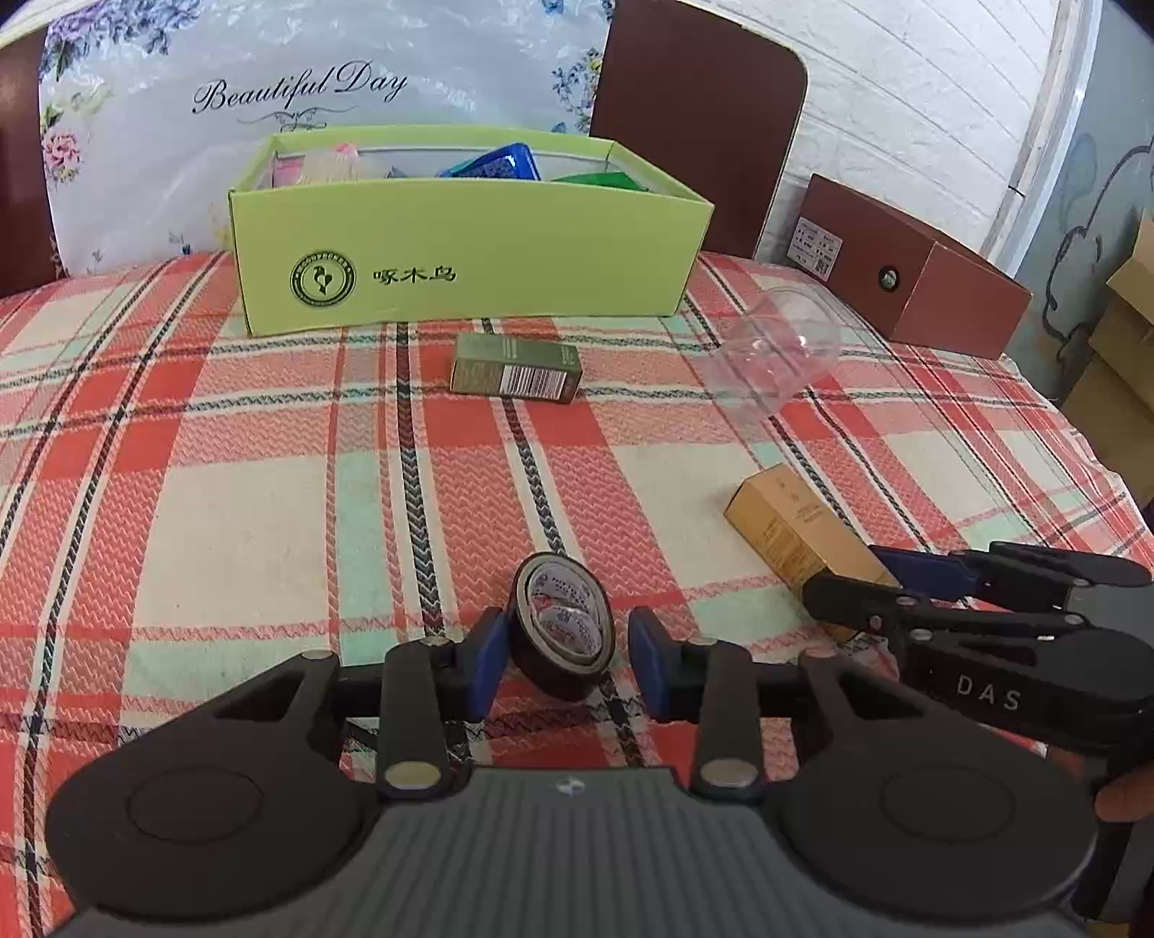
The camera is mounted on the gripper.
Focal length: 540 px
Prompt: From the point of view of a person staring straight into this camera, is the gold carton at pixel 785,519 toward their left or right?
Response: Left

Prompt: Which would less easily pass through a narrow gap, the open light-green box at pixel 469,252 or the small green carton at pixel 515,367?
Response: The open light-green box

